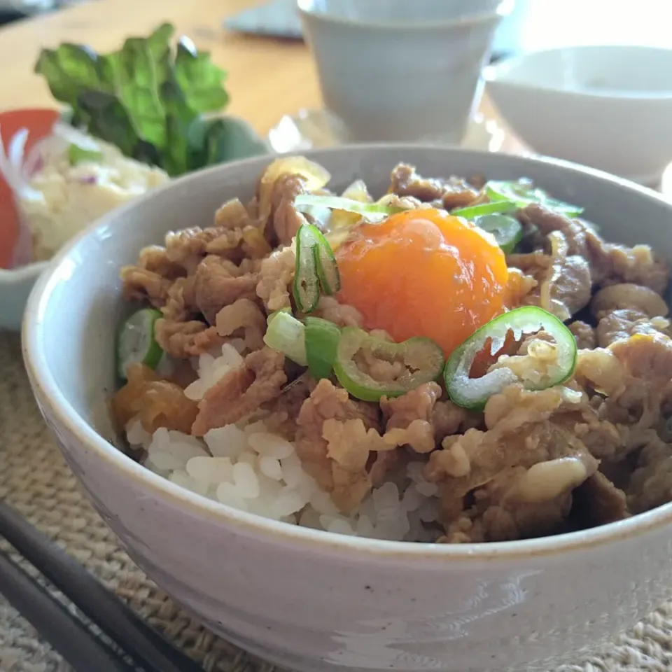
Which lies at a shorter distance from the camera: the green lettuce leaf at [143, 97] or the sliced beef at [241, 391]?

The sliced beef

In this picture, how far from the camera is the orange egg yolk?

~0.293 m

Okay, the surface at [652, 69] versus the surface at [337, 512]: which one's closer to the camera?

The surface at [337, 512]

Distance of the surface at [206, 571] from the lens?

~0.244 m

